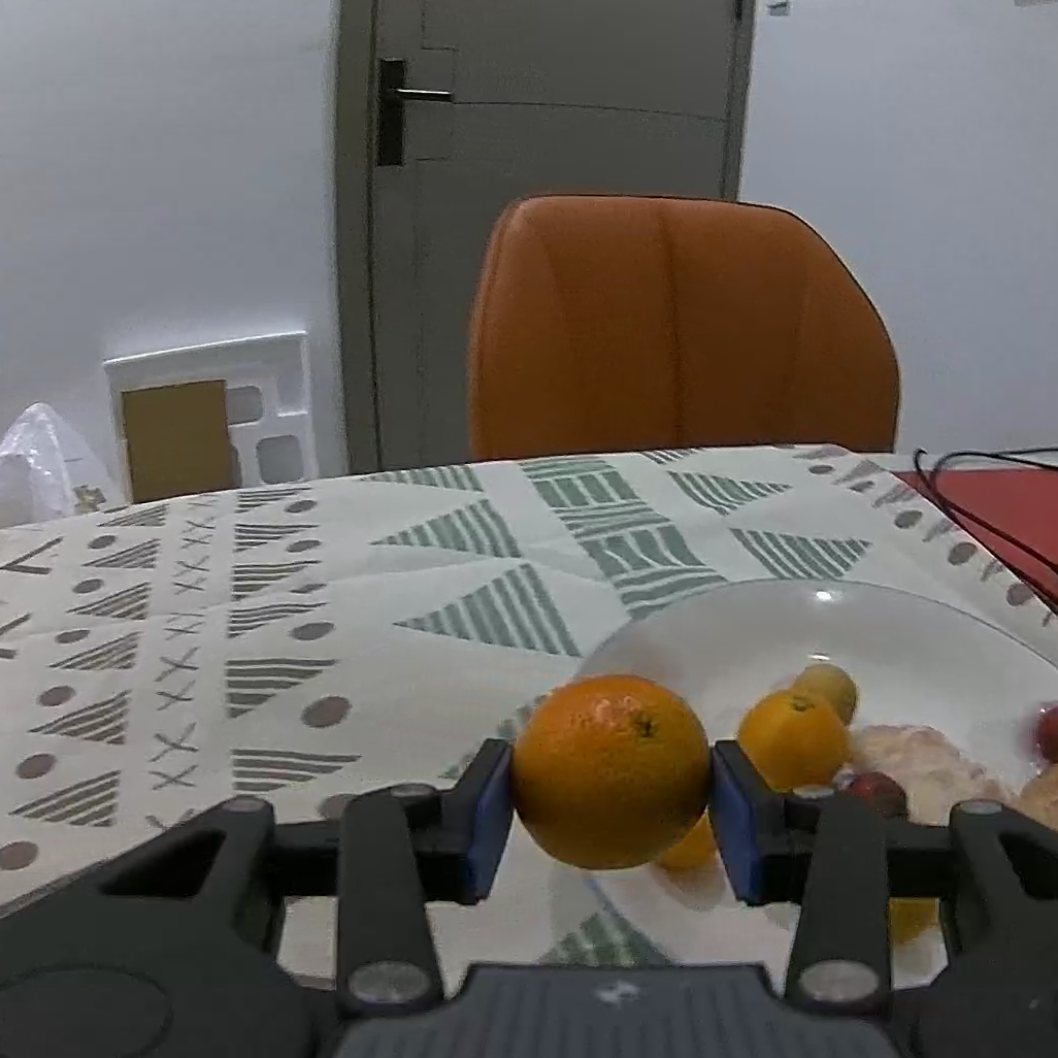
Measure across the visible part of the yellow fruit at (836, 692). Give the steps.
Actual span ≈ 2.5 cm
Edge pixels: (802, 670), (857, 706)
Apparent span = √((857 − 802)² + (706 − 670)²) = 66 px
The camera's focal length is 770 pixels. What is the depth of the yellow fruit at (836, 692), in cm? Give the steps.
Distance = focal length × actual span / apparent span = 770 × 2.5 / 66 = 29.2 cm
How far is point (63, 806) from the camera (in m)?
0.216
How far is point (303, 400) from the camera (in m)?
1.524
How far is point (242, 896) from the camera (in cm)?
7.1
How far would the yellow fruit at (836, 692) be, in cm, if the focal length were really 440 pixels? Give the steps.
Distance = focal length × actual span / apparent span = 440 × 2.5 / 66 = 16.7 cm
